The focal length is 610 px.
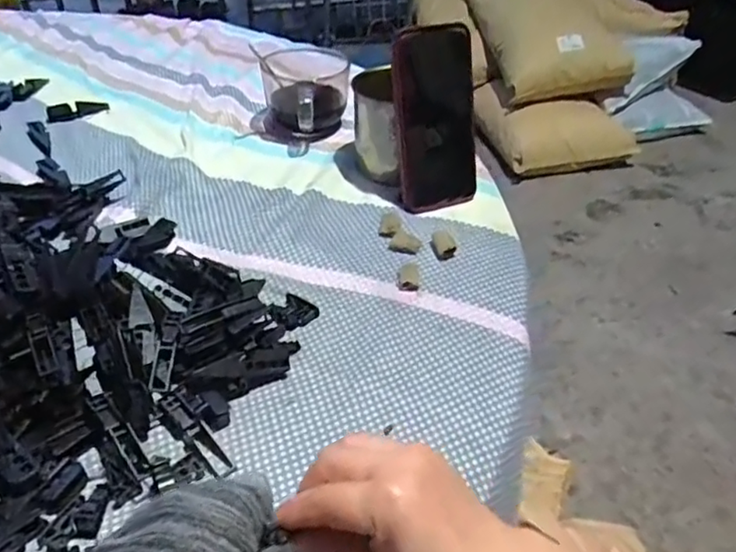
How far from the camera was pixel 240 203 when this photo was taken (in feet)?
1.892

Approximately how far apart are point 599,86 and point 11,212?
90.25 inches

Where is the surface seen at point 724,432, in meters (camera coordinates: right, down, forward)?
(0.804, 0.353, 1.371)

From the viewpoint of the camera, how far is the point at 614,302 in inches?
65.30

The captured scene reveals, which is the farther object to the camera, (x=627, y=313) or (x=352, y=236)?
(x=627, y=313)

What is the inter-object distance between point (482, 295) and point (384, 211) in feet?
0.437

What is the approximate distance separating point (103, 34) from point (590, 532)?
1.138 metres

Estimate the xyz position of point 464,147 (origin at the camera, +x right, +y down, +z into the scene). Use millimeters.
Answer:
(90, -121, 571)

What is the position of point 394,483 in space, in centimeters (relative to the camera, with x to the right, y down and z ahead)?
(1.2, 9.4, 27.4)

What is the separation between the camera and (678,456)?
4.312ft

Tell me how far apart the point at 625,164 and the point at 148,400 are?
7.652ft

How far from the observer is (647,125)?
2422mm

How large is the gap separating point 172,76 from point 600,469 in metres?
1.149

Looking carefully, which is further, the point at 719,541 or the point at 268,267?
the point at 719,541

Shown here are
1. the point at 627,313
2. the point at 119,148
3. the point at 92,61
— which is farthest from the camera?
the point at 627,313

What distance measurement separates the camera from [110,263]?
1.467 feet

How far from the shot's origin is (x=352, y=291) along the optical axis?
1.575 ft

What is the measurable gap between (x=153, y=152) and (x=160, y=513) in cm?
47.5

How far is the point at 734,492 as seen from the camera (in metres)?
1.271

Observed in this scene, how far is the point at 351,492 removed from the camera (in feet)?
0.915

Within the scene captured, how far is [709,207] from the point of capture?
2192 mm

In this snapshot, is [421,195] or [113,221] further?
[421,195]

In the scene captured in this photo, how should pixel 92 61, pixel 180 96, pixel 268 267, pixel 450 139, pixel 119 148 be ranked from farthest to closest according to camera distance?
1. pixel 92 61
2. pixel 180 96
3. pixel 119 148
4. pixel 450 139
5. pixel 268 267
